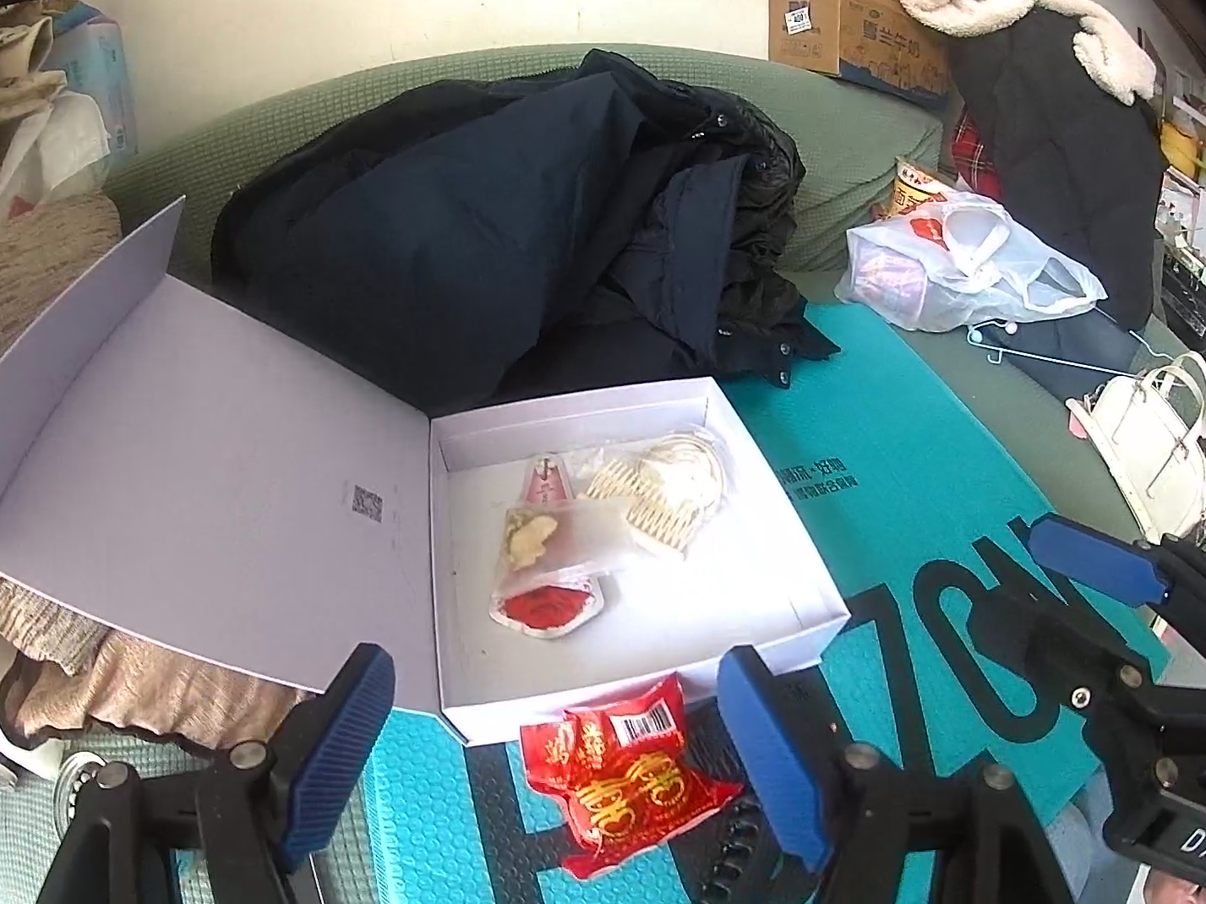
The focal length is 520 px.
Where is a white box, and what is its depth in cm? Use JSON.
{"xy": [160, 460], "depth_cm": 19.0}
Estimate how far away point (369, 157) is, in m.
0.39
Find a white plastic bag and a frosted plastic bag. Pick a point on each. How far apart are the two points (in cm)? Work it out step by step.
White plastic bag: at (953, 262), depth ≈ 49.0 cm
Frosted plastic bag: at (559, 541), depth ≈ 34.8 cm
Offset across the image ≈ 63.5 cm
Depth offset = 49.0 − 34.8 = 14.2 cm
Distance = √(offset across the image² + depth offset²) = √(63.5² + 14.2²) = 65.1 cm
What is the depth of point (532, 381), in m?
0.42
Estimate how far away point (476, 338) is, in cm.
33.8
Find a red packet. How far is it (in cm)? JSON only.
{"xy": [615, 770], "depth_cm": 24.4}
